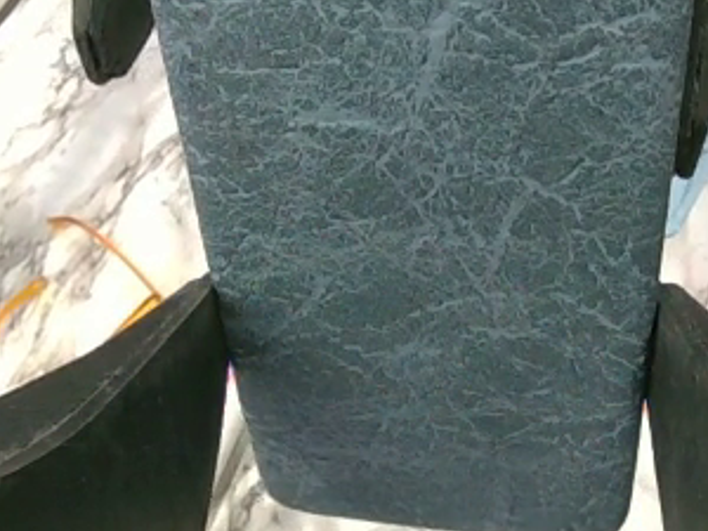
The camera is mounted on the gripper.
Seen from the camera, the spot at pixel x=282, y=510 lies further off than the spot at pixel x=586, y=326 by about forty-one centimetres.
The direct distance between the spot at pixel x=277, y=286 and the spot at pixel x=319, y=90 works out to three centimetres.
Of the spot at pixel x=100, y=475 and the spot at pixel x=277, y=286, the lower depth value goes to the spot at pixel x=100, y=475.
The spot at pixel x=319, y=90 sits twelve centimetres from the camera.
Of the spot at pixel x=494, y=444 and the spot at pixel x=128, y=506, the camera is farther from the spot at pixel x=494, y=444.
A straight line from the spot at pixel x=282, y=510 to the spot at pixel x=100, y=475 would be forty-five centimetres long.
